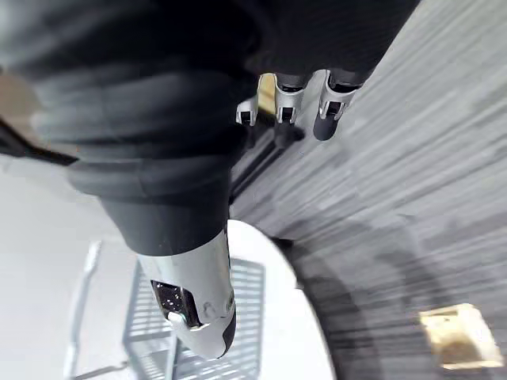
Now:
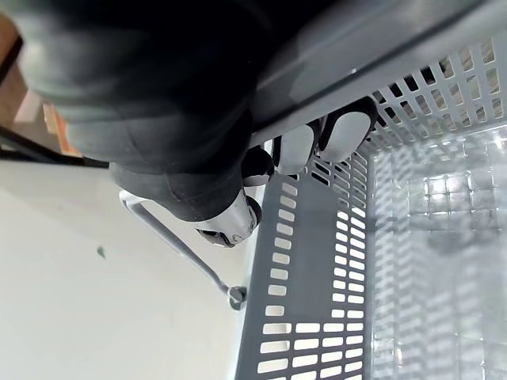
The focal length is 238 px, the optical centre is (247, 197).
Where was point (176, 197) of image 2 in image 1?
on the gripper
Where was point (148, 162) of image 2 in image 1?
on the gripper
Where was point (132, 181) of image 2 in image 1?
on the gripper
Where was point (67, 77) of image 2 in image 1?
on the gripper
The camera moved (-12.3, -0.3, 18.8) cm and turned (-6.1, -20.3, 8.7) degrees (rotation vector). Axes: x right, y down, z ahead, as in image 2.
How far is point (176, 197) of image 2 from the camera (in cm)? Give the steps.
Match in image 1: it moves with the camera, so can't triangulate
Estimated depth ~ 7.5 cm
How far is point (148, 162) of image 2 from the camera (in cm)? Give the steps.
Match in image 1: it moves with the camera, so can't triangulate
Estimated depth ~ 6.1 cm
